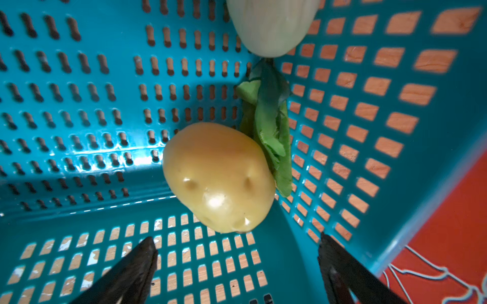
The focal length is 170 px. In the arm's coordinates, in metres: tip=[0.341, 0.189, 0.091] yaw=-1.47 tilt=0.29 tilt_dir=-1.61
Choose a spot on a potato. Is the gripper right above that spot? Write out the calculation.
Potato: pixel (217, 173)
Where the gripper would land: (227, 213)
Offset right in the image ≈ -0.003 m
Offset up in the image ≈ 0.027 m
Image right, in the arm's axes = (cos(yaw), sin(yaw)) = (cos(-1.47), sin(-1.47)) = (0.101, -0.995)
Image up, in the arm's axes = (-sin(yaw), cos(yaw)) = (0.995, 0.101)
Move = offset right × image right + offset up × image up = -0.003 × (0.101, -0.995) + 0.027 × (0.995, 0.101) = (0.027, 0.006) m
Target = tip + move = (0.341, 0.189) + (0.027, 0.006) = (0.368, 0.195) m
Length of the move = √(0.027² + 0.006²) = 0.028 m
Lined up (within 0.02 m)? 0.028 ≥ 0.02, so no
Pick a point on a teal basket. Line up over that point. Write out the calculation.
Teal basket: pixel (115, 72)
Where the gripper would land: (227, 213)
Offset right in the image ≈ -0.054 m
Offset up in the image ≈ 0.077 m
Image right, in the arm's axes = (cos(yaw), sin(yaw)) = (cos(-1.47), sin(-1.47)) = (0.101, -0.995)
Image up, in the arm's axes = (-sin(yaw), cos(yaw)) = (0.995, 0.101)
Move = offset right × image right + offset up × image up = -0.054 × (0.101, -0.995) + 0.077 × (0.995, 0.101) = (0.071, 0.062) m
Target = tip + move = (0.341, 0.189) + (0.071, 0.062) = (0.412, 0.251) m
Length of the move = √(0.071² + 0.062²) = 0.094 m
Lined up before the move (within 0.02 m)? 0.094 ≥ 0.02, so no
